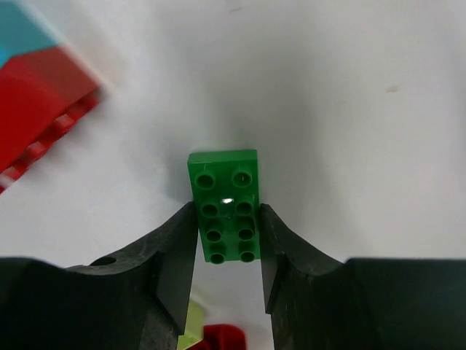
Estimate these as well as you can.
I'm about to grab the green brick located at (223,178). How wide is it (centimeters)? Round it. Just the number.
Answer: 3
